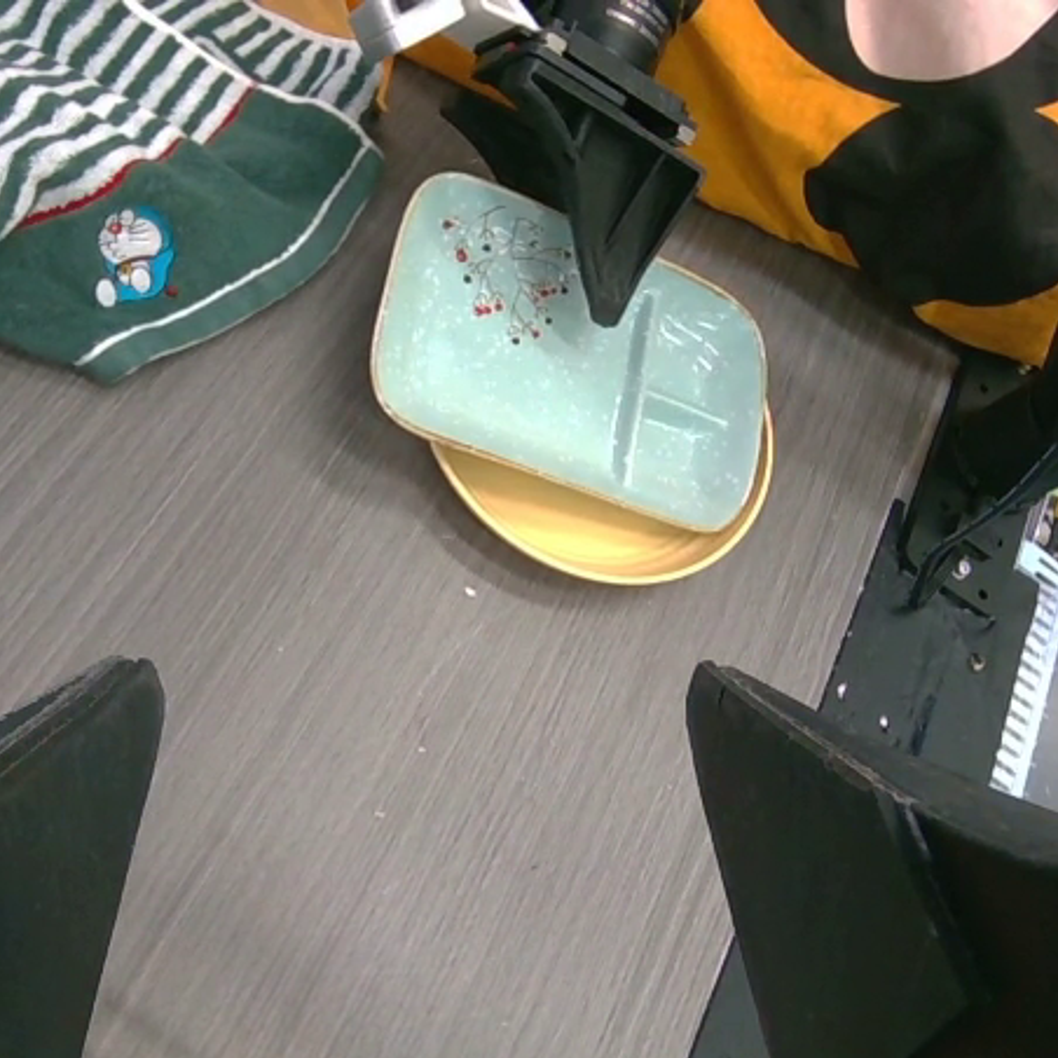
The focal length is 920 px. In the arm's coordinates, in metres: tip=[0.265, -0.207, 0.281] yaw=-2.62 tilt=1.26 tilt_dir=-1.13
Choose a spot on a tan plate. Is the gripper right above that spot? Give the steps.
Tan plate: pixel (584, 537)
Going straight down, the gripper lands at: (277, 829)
Error right in the picture ~ 0.143 m
Error up in the picture ~ 0.143 m
Picture right, in the arm's axes = (cos(yaw), sin(yaw)) = (cos(-2.62), sin(-2.62)) = (-0.867, -0.498)
Picture up, in the arm's axes = (-sin(yaw), cos(yaw)) = (0.498, -0.867)
Move = error right * picture right + error up * picture up = 0.143 * (-0.867, -0.498) + 0.143 * (0.498, -0.867) = (-0.053, -0.195) m
Target = tip + move = (0.265, -0.207) + (-0.053, -0.195) = (0.212, -0.402) m
Distance to move = sqrt((-0.053)**2 + (-0.195)**2) = 0.202 m
Lined up (within 0.02 m)? 0.202 >= 0.02, so no
